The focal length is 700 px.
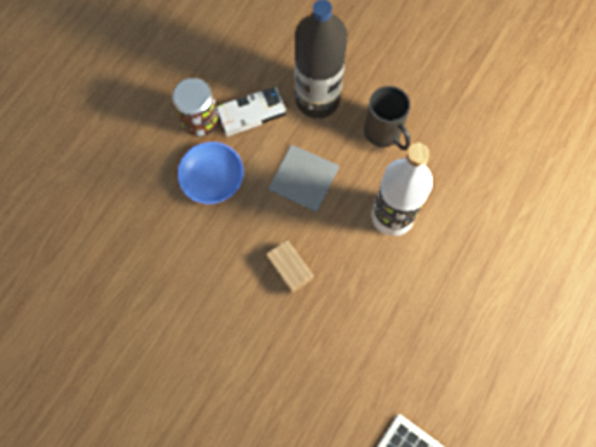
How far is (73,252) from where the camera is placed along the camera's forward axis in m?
1.27

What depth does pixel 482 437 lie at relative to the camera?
3.898ft

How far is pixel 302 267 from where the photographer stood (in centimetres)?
123.3

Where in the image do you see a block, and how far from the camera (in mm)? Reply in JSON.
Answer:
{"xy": [290, 267], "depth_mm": 1233}

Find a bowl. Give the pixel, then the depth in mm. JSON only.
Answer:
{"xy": [210, 172], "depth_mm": 1316}

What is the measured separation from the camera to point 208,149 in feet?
4.33

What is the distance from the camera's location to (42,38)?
1.41 m

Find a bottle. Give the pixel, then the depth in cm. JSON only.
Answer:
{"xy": [319, 61], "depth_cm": 113.9}

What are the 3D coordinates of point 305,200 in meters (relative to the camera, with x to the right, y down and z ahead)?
(0.014, -0.045, 1.298)

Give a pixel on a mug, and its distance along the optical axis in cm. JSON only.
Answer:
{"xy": [390, 110], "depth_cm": 132.9}

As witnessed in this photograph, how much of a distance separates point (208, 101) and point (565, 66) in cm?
70.0

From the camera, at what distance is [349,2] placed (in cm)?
142.7

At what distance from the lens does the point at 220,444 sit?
3.881ft

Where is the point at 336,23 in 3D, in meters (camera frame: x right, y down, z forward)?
(0.062, -0.320, 1.105)

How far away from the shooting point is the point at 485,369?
1.22m
